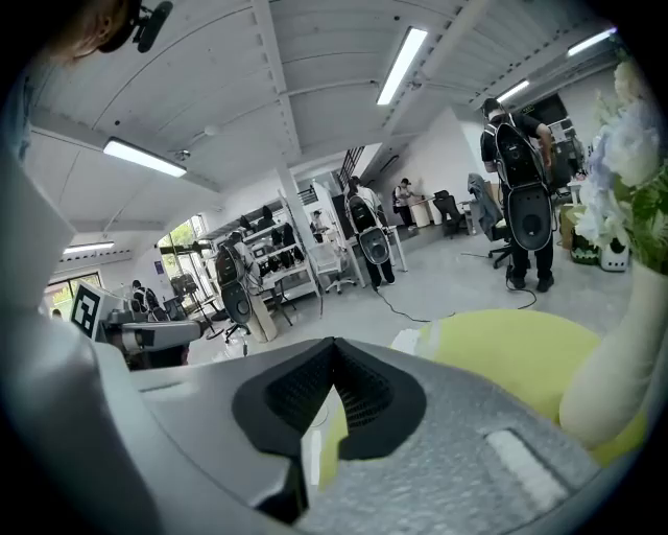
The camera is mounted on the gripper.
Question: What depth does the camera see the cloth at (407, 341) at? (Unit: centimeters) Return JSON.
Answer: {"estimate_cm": 22.8}

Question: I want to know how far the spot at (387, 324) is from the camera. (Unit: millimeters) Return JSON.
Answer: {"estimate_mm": 1361}

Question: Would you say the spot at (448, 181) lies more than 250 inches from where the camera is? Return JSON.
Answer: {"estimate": false}

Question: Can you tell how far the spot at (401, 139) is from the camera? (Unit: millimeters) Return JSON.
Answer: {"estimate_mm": 3329}

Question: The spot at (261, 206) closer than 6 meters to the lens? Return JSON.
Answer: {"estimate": true}

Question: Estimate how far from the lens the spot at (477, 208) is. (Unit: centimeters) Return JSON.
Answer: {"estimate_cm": 232.3}

